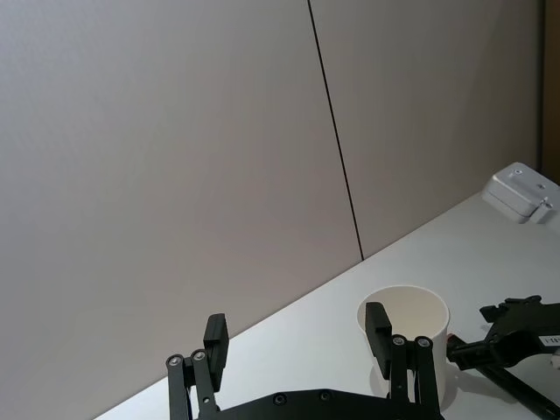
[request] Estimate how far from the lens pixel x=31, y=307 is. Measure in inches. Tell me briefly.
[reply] Along the camera's viewing axis, pixel x=31, y=307 is 15.5 inches out.
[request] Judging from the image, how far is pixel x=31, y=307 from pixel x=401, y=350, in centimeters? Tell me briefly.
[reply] The straight-line distance between pixel x=31, y=307 and pixel x=401, y=350 is 41.9 centimeters.
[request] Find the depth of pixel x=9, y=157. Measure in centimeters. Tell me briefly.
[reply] Relative to the camera, pixel x=9, y=157 sits at a depth of 35.6 centimeters.
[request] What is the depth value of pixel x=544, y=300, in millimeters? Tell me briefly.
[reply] Pixel x=544, y=300 is at a depth of 460 millimeters.
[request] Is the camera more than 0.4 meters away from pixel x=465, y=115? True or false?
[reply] true
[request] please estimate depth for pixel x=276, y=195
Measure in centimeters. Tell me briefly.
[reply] The z-distance from the camera to pixel x=276, y=195 is 52.1 centimeters.
